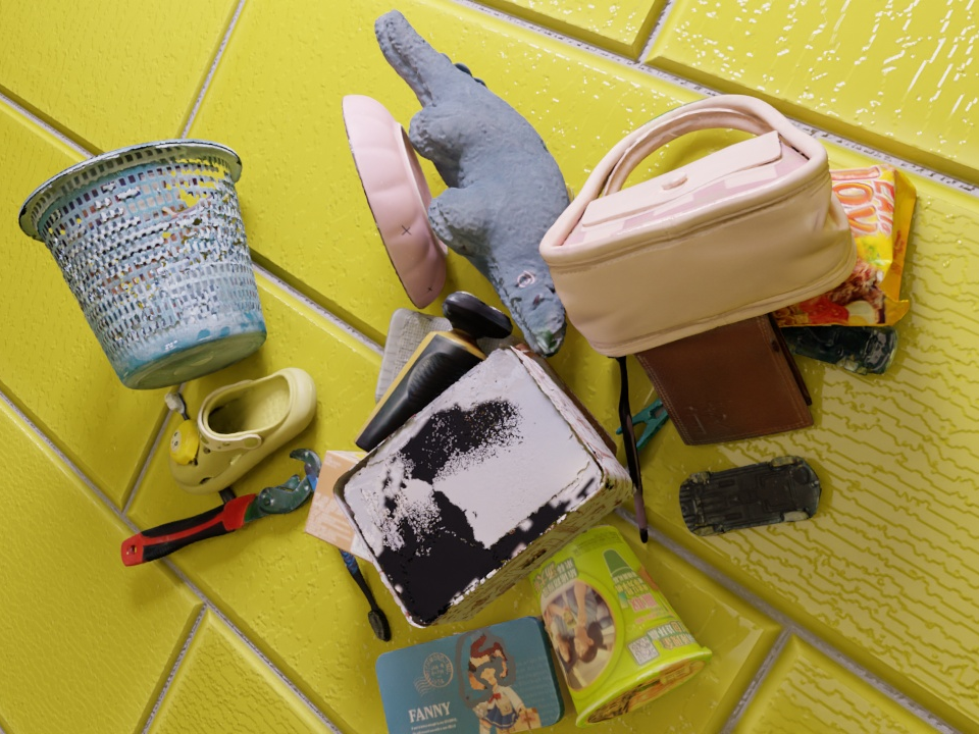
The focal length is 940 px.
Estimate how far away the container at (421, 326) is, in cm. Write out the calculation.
Edges: (374, 401), (523, 340)
Physical span across the line of sight ≈ 13.9 cm
Span in pixels = √((523 − 374)² + (401 − 340)²) = 161 px
Depth = focal length × physical span ÷ span in pixels = 940 × 13.9 ÷ 161 = 81.2 cm
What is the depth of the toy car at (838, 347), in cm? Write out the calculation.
Edges: (785, 343), (897, 346)
Physical span across the line of sight ≈ 8.1 cm
Span in pixels = √((897 − 785)² + (346 − 343)²) = 112 px
Depth = focal length × physical span ÷ span in pixels = 940 × 8.1 ÷ 112 = 68.0 cm
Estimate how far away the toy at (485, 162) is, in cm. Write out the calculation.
Edges: (390, 11), (559, 350)
Physical span across the line of sight ≈ 31.6 cm
Span in pixels = √((559 − 390)² + (350 − 11)²) = 379 px
Depth = focal length × physical span ÷ span in pixels = 940 × 31.6 ÷ 379 = 78.4 cm
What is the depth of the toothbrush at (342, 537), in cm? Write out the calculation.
Edges: (348, 451), (381, 641)
Physical span across the line of sight ≈ 18.3 cm
Span in pixels = √((381 − 348)² + (641 − 451)²) = 193 px
Depth = focal length × physical span ÷ span in pixels = 940 × 18.3 ÷ 193 = 89.1 cm
